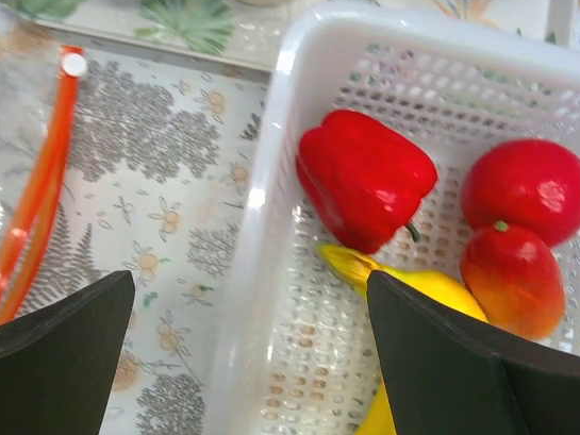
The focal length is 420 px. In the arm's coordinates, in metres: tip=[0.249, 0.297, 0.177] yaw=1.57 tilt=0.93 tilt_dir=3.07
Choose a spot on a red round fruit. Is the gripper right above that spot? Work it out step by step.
Red round fruit: pixel (530, 183)
Going straight down, the gripper lands at: (238, 272)
Error right in the image ≈ 0.183 m
Error up in the image ≈ 0.054 m
Image right, in the arm's axes = (cos(yaw), sin(yaw)) = (cos(1.57), sin(1.57)) = (0.001, 1.000)
Image up, in the arm's axes = (-sin(yaw), cos(yaw)) = (-1.000, 0.001)
Move = error right × image right + error up × image up = 0.183 × (0.001, 1.000) + 0.054 × (-1.000, 0.001) = (-0.054, 0.183) m
New position = tip + move = (0.249, 0.297) + (-0.054, 0.183) = (0.195, 0.480) m
Length of the move = √((-0.054)² + 0.183²) = 0.191 m
Lined up (within 0.02 m)? 0.191 ≥ 0.02, so no
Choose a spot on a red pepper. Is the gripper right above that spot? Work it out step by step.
Red pepper: pixel (366, 178)
Going straight down, the gripper lands at: (238, 272)
Error right in the image ≈ 0.078 m
Error up in the image ≈ 0.055 m
Image right, in the arm's axes = (cos(yaw), sin(yaw)) = (cos(1.57), sin(1.57)) = (0.001, 1.000)
Image up, in the arm's axes = (-sin(yaw), cos(yaw)) = (-1.000, 0.001)
Move = error right × image right + error up × image up = 0.078 × (0.001, 1.000) + 0.055 × (-1.000, 0.001) = (-0.055, 0.078) m
New position = tip + move = (0.249, 0.297) + (-0.055, 0.078) = (0.194, 0.375) m
Length of the move = √((-0.055)² + 0.078²) = 0.095 m
Lined up (within 0.02 m)? 0.095 ≥ 0.02, so no
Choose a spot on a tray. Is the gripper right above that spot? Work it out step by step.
Tray: pixel (234, 32)
Going straight down, the gripper lands at: (238, 272)
Error right in the image ≈ 0.001 m
Error up in the image ≈ 0.176 m
Image right, in the arm's axes = (cos(yaw), sin(yaw)) = (cos(1.57), sin(1.57)) = (0.001, 1.000)
Image up, in the arm's axes = (-sin(yaw), cos(yaw)) = (-1.000, 0.001)
Move = error right × image right + error up × image up = 0.001 × (0.001, 1.000) + 0.176 × (-1.000, 0.001) = (-0.176, 0.001) m
New position = tip + move = (0.249, 0.297) + (-0.176, 0.001) = (0.073, 0.298) m
Length of the move = √((-0.176)² + 0.001²) = 0.176 m
Lined up (within 0.02 m)? 0.176 ≥ 0.02, so no
